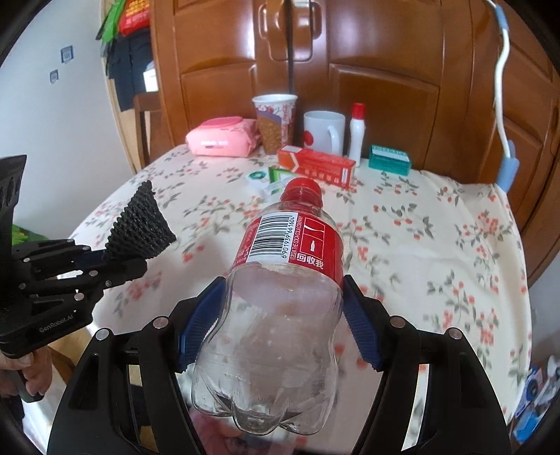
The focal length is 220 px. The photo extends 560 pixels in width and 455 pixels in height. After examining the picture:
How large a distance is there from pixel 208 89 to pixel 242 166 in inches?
9.80

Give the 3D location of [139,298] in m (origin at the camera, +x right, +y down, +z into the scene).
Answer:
(-0.163, 0.081, 0.205)

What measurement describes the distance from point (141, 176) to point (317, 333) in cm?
52.9

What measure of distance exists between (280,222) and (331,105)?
391mm

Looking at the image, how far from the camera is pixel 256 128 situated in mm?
452

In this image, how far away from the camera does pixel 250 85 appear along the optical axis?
0.406 m

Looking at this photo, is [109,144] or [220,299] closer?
[220,299]

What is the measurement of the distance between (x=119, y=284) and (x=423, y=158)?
55.0cm

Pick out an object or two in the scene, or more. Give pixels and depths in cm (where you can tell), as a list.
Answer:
- floral tablecloth (437, 252): 23.1 cm
- empty clear plastic bottle (276, 315)

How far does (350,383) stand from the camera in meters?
0.139

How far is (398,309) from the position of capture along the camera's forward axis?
184 millimetres

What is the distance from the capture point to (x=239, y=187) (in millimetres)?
359

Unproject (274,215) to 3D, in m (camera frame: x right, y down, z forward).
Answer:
(-0.002, -0.007, 0.110)

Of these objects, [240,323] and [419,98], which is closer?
[240,323]

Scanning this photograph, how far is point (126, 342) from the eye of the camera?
0.063 metres

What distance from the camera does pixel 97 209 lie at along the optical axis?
13.87 inches

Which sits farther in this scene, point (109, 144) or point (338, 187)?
point (109, 144)

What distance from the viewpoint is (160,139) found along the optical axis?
0.813 meters
